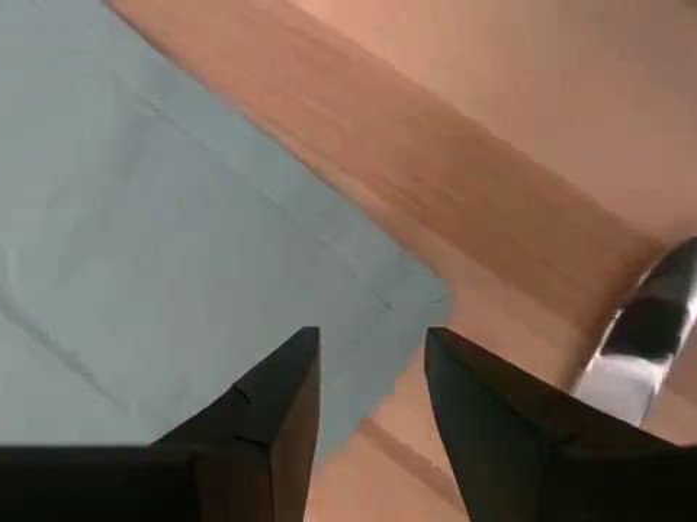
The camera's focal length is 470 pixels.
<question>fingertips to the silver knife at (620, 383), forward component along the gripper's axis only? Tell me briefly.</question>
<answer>Estimated 0.012 m.</answer>
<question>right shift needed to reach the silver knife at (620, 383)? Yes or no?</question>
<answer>yes</answer>
